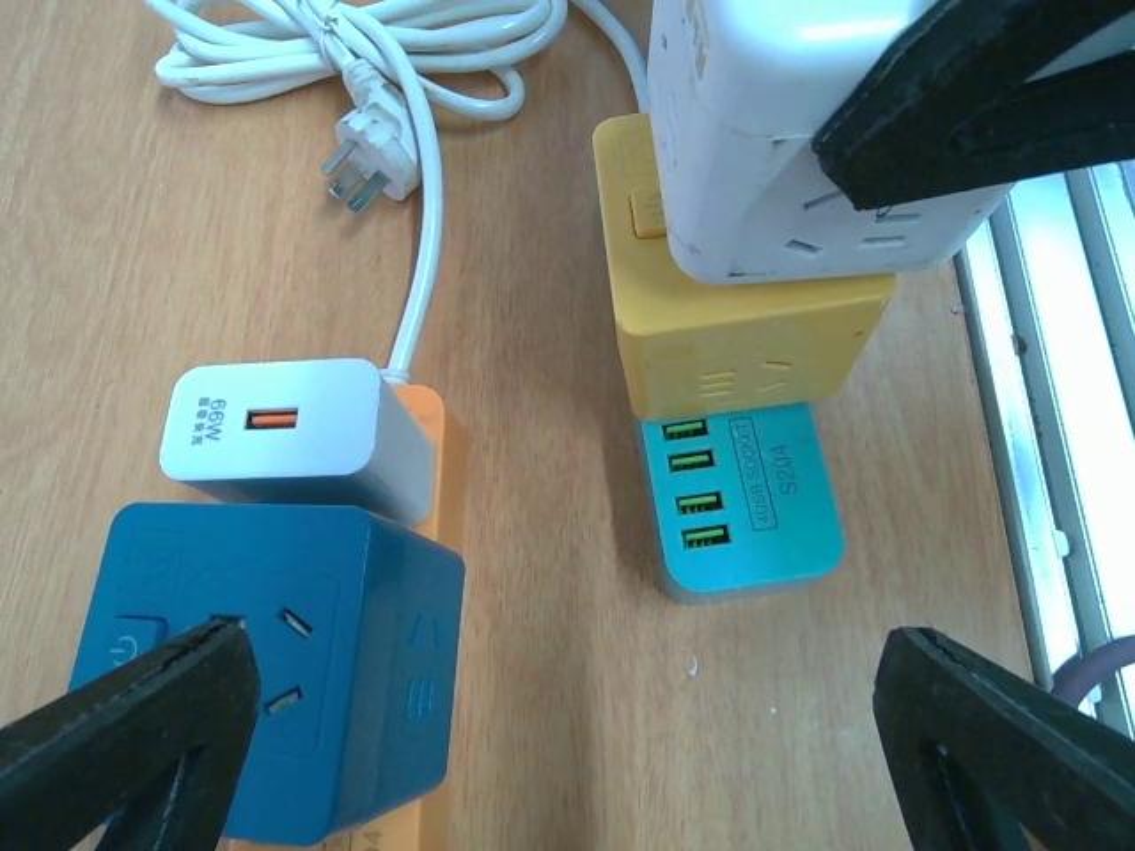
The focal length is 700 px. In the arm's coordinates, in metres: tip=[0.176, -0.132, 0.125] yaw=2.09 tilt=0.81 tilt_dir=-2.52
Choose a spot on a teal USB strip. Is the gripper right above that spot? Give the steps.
Teal USB strip: at (745, 506)
Spot straight below the gripper: (610, 673)
Gap right in the image ≈ 0.040 m
Gap up in the image ≈ 0.043 m
Image right, in the arm's axes = (cos(yaw), sin(yaw)) = (cos(2.09), sin(2.09)) = (-0.496, 0.868)
Image up, in the arm's axes = (-sin(yaw), cos(yaw)) = (-0.868, -0.496)
Move = gap right · image right + gap up · image up = 0.040 · (-0.496, 0.868) + 0.043 · (-0.868, -0.496) = (-0.057, 0.013) m
New position = tip + move = (0.176, -0.132) + (-0.057, 0.013) = (0.119, -0.119) m
Length of the move = √((-0.057)² + 0.013²) = 0.058 m
Lined up (within 0.02 m)? 0.058 ≥ 0.02, so no
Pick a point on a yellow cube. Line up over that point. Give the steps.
Yellow cube: at (745, 337)
Spot straight below the gripper: (610, 673)
Gap right in the image ≈ 0.035 m
Gap up in the image ≈ 0.070 m
Image right, in the arm's axes = (cos(yaw), sin(yaw)) = (cos(2.09), sin(2.09)) = (-0.496, 0.868)
Image up, in the arm's axes = (-sin(yaw), cos(yaw)) = (-0.868, -0.496)
Move = gap right · image right + gap up · image up = 0.035 · (-0.496, 0.868) + 0.070 · (-0.868, -0.496) = (-0.078, -0.004) m
New position = tip + move = (0.176, -0.132) + (-0.078, -0.004) = (0.098, -0.136) m
Length of the move = √((-0.078)² + (-0.004)²) = 0.078 m
Lined up before the move (within 0.02 m)? 0.078 ≥ 0.02, so no
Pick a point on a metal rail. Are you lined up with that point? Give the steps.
Metal rail: at (1066, 390)
Spot straight below the gripper: (610, 673)
Gap right in the image ≈ 0.149 m
Gap up in the image ≈ 0.088 m
Image right, in the arm's axes = (cos(yaw), sin(yaw)) = (cos(2.09), sin(2.09)) = (-0.496, 0.868)
Image up, in the arm's axes = (-sin(yaw), cos(yaw)) = (-0.868, -0.496)
Move = gap right · image right + gap up · image up = 0.149 · (-0.496, 0.868) + 0.088 · (-0.868, -0.496) = (-0.150, 0.086) m
New position = tip + move = (0.176, -0.132) + (-0.150, 0.086) = (0.026, -0.046) m
Length of the move = √((-0.150)² + 0.086²) = 0.173 m
Lined up (within 0.02 m)? 0.173 ≥ 0.02, so no
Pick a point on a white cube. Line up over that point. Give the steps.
White cube: at (797, 126)
Spot straight below the gripper: (610, 673)
Gap right in the image ≈ 0.034 m
Gap up in the image ≈ 0.069 m
Image right, in the arm's axes = (cos(yaw), sin(yaw)) = (cos(2.09), sin(2.09)) = (-0.496, 0.868)
Image up, in the arm's axes = (-sin(yaw), cos(yaw)) = (-0.868, -0.496)
Move = gap right · image right + gap up · image up = 0.034 · (-0.496, 0.868) + 0.069 · (-0.868, -0.496) = (-0.077, -0.005) m
New position = tip + move = (0.176, -0.132) + (-0.077, -0.005) = (0.099, -0.137) m
Length of the move = √((-0.077)² + (-0.005)²) = 0.077 m
Lined up before the move (within 0.02 m)? 0.077 ≥ 0.02, so no
